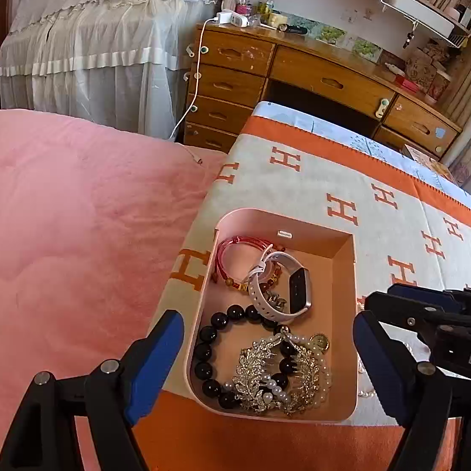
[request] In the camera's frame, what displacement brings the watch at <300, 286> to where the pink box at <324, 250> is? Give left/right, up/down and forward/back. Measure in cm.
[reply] right: 3.1 cm; up: 3.3 cm; forward: 4.2 cm
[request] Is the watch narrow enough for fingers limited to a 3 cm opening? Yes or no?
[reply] no
